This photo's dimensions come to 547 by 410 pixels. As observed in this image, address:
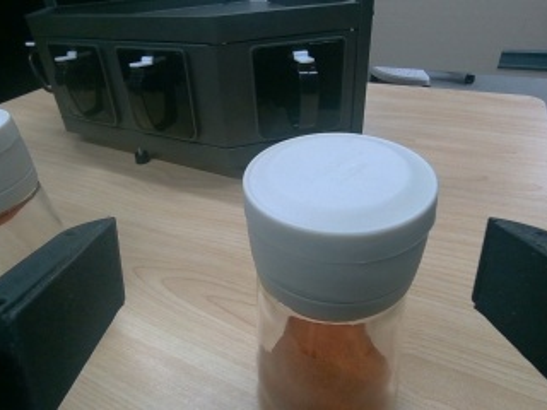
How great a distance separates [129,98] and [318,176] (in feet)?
1.05

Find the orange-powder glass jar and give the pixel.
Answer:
(335, 274)

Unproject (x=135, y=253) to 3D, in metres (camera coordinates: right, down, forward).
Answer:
(-0.115, 0.041, 0.308)

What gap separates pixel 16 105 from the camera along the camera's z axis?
65.9cm

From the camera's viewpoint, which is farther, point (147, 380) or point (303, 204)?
point (147, 380)

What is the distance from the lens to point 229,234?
0.32 meters

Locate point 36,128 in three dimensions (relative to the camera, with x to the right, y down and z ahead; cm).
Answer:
(-36.0, -11.6, 55.3)

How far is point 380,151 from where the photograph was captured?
129 mm

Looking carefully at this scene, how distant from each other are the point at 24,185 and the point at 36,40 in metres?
0.34

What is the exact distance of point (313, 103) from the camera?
34.2 cm

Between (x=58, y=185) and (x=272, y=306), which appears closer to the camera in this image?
(x=272, y=306)

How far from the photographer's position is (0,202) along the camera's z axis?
0.18 metres

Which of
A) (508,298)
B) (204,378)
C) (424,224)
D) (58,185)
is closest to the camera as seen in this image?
(508,298)

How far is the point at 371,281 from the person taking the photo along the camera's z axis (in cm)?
10.8

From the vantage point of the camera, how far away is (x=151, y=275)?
28.7 centimetres

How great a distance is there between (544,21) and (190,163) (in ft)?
4.89

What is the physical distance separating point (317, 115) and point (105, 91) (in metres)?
0.24

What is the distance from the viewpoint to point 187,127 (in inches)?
15.27
